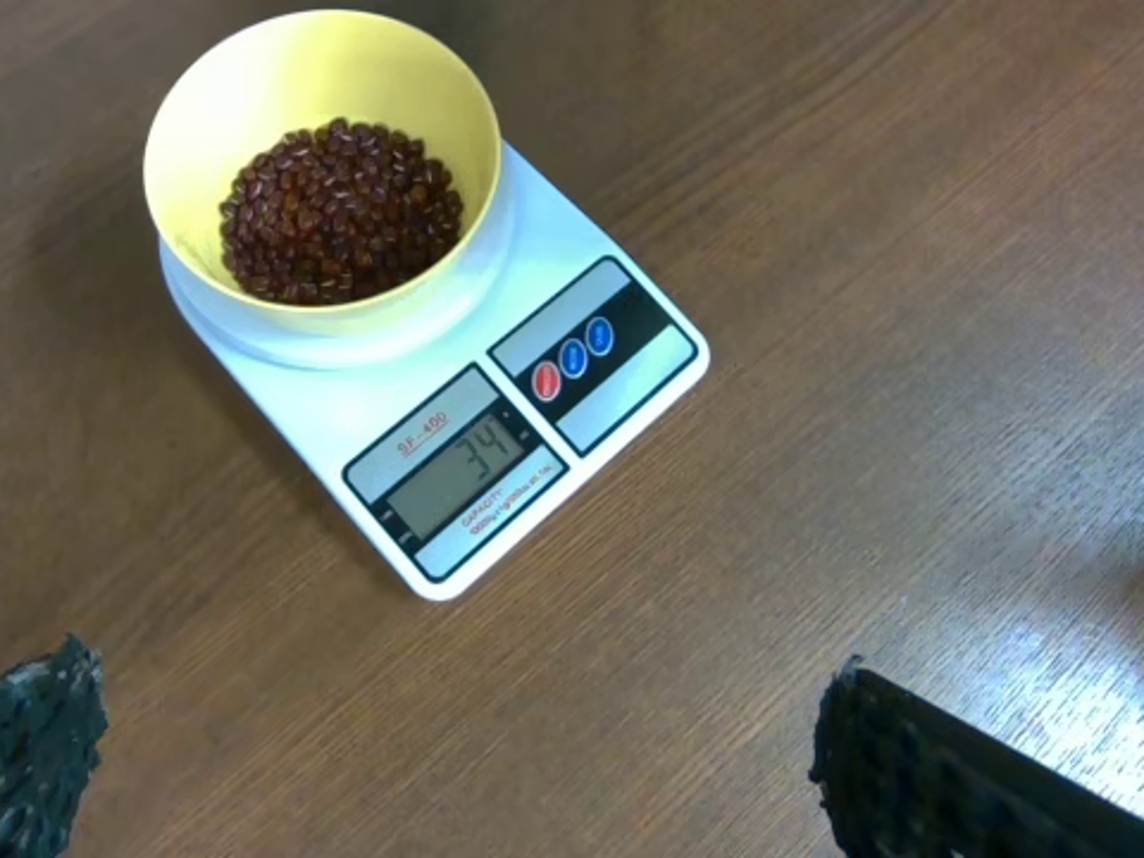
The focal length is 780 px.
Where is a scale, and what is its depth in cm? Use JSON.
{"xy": [465, 408], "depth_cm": 29.7}
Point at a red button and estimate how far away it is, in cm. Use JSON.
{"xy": [546, 377], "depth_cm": 30.3}
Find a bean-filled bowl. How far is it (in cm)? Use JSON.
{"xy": [322, 144], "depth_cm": 30.0}
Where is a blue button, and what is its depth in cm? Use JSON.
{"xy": [599, 330], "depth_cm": 30.9}
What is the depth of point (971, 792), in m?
0.07
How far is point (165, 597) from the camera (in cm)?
29.4
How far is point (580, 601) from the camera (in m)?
0.29
